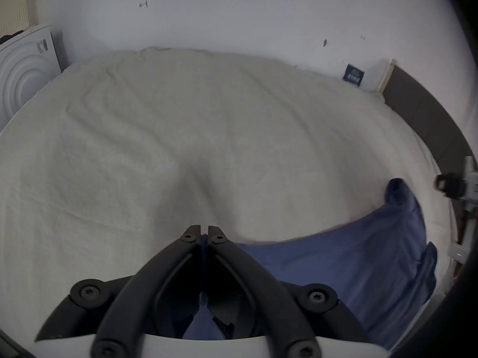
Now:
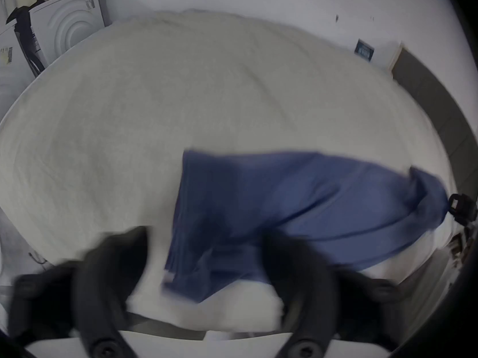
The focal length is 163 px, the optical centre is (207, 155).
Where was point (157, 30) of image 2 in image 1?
[90, 101]
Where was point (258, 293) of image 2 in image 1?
out of view
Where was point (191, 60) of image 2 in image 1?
[113, 217]
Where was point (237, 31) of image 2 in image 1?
[199, 96]
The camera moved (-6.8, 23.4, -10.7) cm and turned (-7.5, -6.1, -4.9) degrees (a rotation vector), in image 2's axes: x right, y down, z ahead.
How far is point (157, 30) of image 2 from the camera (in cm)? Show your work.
In image 1: (90, 101)
Lens distortion: too large to triangulate
Depth ≈ 43.6 cm
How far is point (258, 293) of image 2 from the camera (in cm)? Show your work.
In image 1: out of view, so can't triangulate
Depth ≈ 11.3 cm
